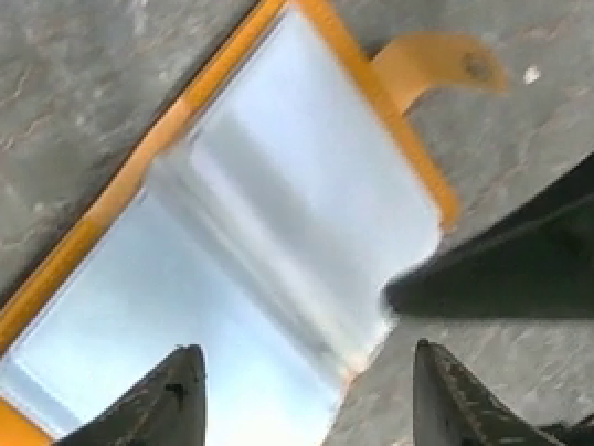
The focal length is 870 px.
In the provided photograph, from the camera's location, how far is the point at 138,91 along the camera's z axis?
8.85 inches

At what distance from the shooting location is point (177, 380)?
12.5 centimetres

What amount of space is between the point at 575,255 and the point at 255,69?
0.323ft

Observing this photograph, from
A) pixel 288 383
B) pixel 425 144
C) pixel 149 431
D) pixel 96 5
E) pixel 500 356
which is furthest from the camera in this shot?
pixel 500 356

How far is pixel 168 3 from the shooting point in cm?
23.0

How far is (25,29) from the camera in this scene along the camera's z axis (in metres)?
0.20

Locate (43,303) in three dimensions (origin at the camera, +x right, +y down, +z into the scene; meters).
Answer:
(-0.060, 0.019, 0.205)

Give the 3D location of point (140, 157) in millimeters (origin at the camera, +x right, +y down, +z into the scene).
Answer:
(-40, -16, 222)

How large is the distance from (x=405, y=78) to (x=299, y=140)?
0.182 ft

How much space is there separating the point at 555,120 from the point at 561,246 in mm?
154

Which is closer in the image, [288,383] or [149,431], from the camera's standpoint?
[149,431]

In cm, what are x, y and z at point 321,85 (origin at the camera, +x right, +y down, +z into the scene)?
(0.7, -4.0, 25.6)

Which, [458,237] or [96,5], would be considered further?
[458,237]

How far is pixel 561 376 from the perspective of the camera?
1.178 feet

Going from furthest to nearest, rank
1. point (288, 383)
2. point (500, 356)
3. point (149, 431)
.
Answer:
point (500, 356)
point (288, 383)
point (149, 431)

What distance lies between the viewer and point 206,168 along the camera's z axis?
0.752 feet

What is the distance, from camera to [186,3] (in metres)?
0.23

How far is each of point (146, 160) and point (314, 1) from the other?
7.5 cm

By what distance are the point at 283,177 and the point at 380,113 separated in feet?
0.16

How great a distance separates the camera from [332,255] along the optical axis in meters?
0.26

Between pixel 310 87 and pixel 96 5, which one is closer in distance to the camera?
pixel 96 5

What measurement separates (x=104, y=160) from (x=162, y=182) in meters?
0.01

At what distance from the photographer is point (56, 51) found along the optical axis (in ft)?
0.69
